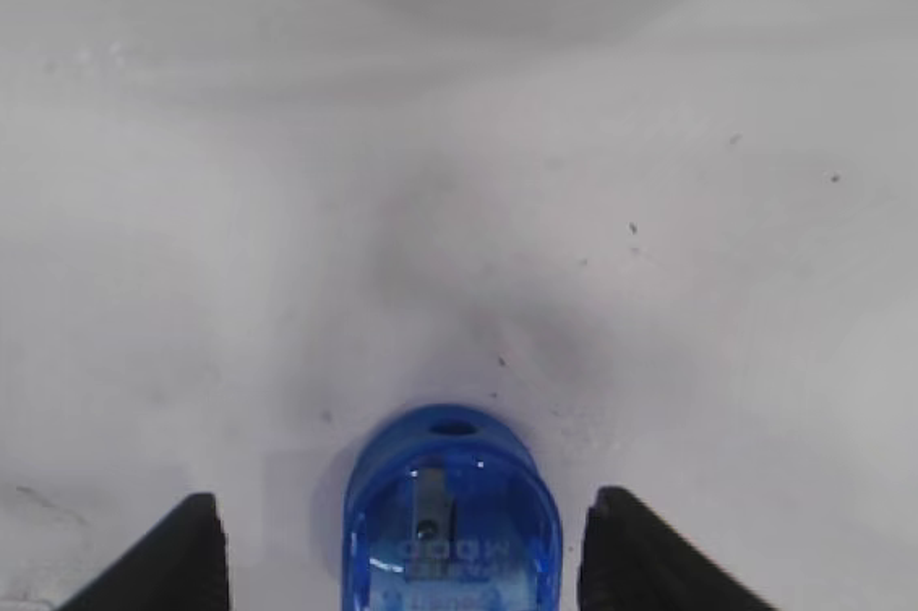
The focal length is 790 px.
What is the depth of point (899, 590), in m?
0.15
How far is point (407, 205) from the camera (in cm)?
13.1
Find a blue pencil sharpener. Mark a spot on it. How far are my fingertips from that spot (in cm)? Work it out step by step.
Where the fingertips would meet: pixel (401, 513), depth ≈ 12.1 cm
Blue pencil sharpener: pixel (450, 563), depth ≈ 12.6 cm
Forward = object depth - fingertip depth = 12.6 - 12.1 = 0.5 cm
Right of the fingertips ≈ 0.8 cm
Down from the fingertips ≈ 0.9 cm
Total distance = √(forward² + right² + down²) = √(0.5² + 0.8² + 0.9²) = 1.3 cm
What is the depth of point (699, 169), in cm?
13.2
